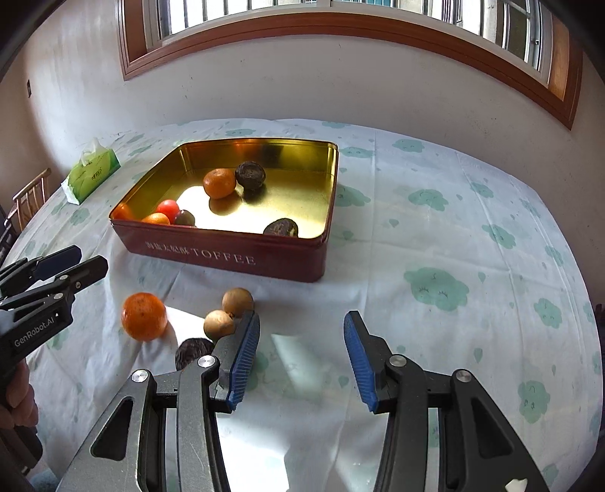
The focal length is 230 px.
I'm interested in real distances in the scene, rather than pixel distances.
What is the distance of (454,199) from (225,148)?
34.3cm

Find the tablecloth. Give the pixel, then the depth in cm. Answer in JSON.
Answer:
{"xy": [434, 235], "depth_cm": 23.2}

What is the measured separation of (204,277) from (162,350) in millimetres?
77

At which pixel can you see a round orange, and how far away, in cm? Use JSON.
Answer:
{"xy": [144, 316], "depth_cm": 14.0}

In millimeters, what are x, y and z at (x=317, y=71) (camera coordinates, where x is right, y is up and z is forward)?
(38, 469, 451)

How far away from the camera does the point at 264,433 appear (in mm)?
120

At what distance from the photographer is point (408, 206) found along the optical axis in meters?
0.26

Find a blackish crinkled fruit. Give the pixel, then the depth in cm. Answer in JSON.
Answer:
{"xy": [192, 352], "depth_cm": 13.0}

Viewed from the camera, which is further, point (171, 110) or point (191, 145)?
point (171, 110)

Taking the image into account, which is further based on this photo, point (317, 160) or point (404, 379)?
point (317, 160)

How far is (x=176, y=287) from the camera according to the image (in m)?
0.19

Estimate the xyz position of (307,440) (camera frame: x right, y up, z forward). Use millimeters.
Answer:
(4, -119, 117)

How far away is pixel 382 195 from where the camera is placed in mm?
277

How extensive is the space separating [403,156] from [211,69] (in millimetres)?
607

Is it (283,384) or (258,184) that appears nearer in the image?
(283,384)

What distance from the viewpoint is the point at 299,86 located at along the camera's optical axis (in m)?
0.49

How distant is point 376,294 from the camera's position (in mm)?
188

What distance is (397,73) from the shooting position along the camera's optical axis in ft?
1.30

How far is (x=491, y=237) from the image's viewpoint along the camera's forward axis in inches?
9.18

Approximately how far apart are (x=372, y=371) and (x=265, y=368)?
10.3 cm
